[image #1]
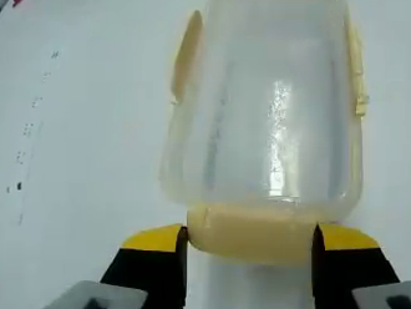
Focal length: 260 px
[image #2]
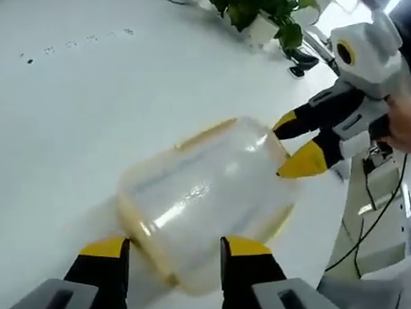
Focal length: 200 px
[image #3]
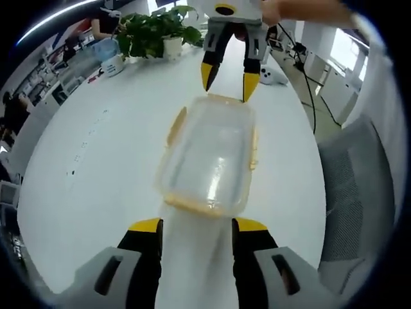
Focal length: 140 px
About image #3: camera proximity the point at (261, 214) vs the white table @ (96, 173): point at (261, 214)
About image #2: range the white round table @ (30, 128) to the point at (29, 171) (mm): 56
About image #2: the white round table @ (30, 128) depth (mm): 156
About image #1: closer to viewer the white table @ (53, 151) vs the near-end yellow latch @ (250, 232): near-end yellow latch
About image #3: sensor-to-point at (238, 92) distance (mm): 339
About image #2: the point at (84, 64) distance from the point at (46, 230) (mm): 240
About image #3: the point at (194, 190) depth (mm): 210
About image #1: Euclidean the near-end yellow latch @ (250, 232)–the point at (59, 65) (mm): 372
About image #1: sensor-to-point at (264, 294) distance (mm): 181
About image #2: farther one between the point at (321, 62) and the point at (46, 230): point at (321, 62)
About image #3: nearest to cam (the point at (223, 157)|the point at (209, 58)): point at (209, 58)
